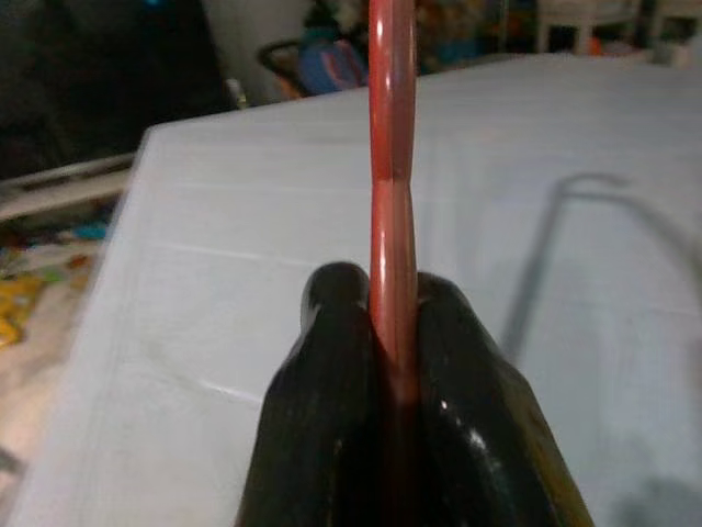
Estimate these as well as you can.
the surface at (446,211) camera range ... 36 cm
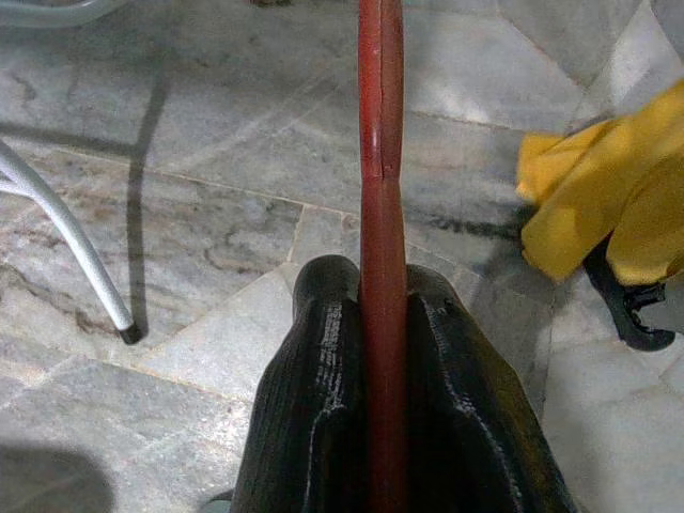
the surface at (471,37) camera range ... 63 cm
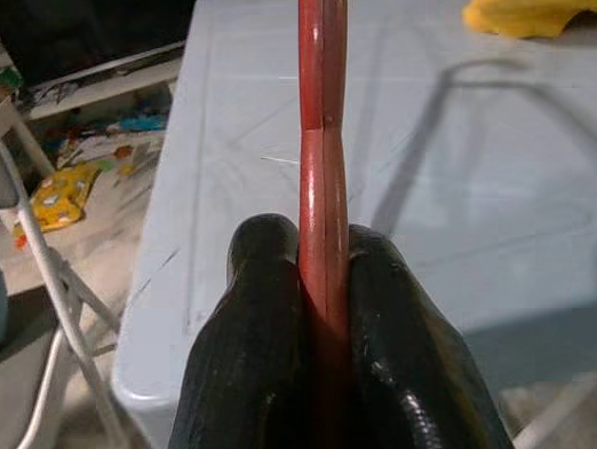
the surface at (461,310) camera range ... 16 cm
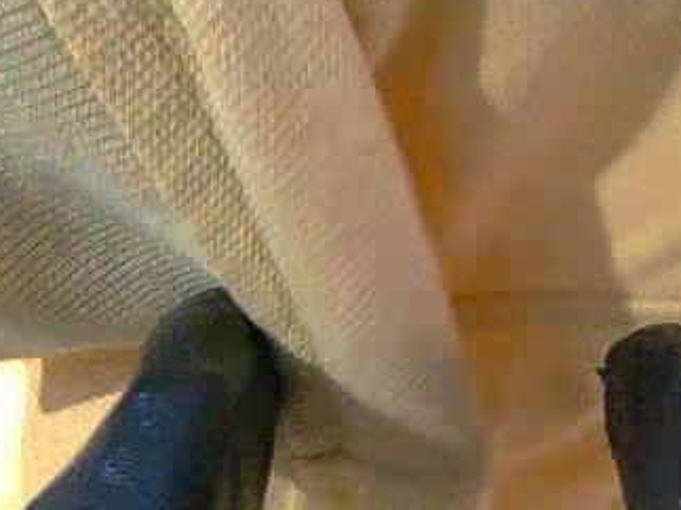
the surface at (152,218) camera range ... 8 cm
